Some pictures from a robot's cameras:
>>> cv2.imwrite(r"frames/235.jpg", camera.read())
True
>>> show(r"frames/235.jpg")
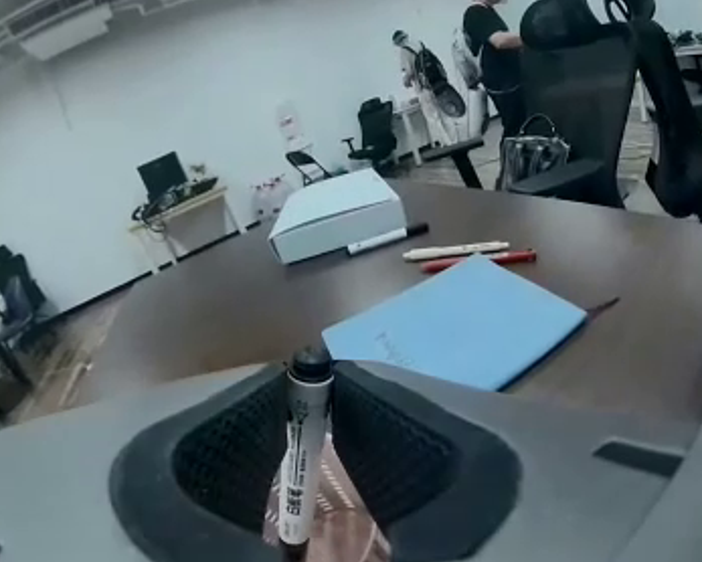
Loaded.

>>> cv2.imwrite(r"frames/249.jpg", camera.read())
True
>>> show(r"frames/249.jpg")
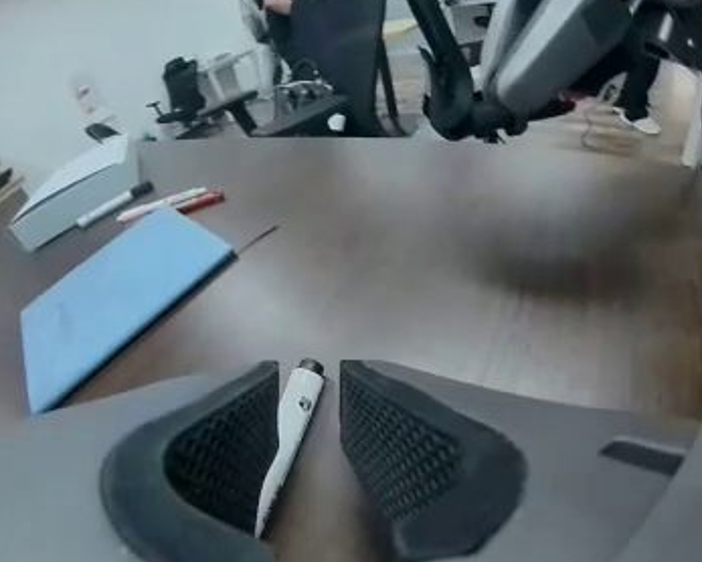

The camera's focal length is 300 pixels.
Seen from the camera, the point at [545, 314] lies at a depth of 0.17 m.
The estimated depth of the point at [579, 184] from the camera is 0.22 m.
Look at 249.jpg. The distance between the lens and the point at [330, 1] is 0.68 m.
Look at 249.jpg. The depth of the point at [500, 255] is 0.20 m.
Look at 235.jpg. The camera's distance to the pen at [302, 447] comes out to 0.11 m.
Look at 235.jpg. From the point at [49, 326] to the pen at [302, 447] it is 4.44 m.
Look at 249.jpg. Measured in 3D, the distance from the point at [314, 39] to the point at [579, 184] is 0.97 m.
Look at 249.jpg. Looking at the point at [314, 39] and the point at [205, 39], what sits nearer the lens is the point at [314, 39].
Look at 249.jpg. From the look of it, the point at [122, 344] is 0.20 m from the camera.
